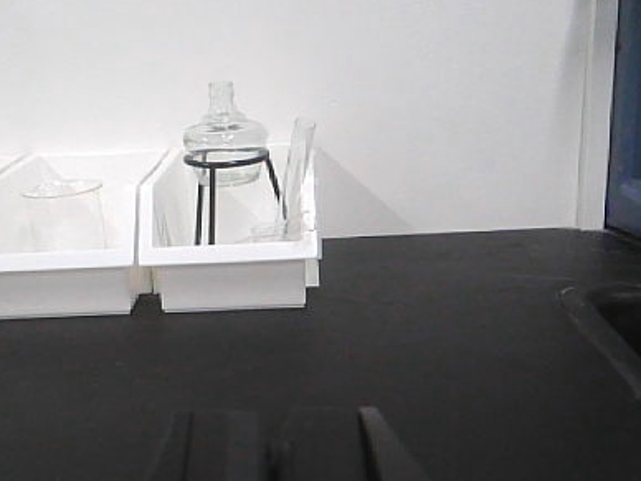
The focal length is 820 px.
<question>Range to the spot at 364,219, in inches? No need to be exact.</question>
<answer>approximately 36 in</answer>
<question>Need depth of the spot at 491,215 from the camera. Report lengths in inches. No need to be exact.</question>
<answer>approximately 36 in</answer>
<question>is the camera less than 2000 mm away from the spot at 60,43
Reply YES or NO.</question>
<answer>YES</answer>
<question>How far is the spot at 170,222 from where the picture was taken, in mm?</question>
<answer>approximately 743 mm</answer>
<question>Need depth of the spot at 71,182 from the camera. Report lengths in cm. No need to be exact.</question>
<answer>approximately 84 cm</answer>
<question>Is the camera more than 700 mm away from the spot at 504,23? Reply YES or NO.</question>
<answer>YES</answer>
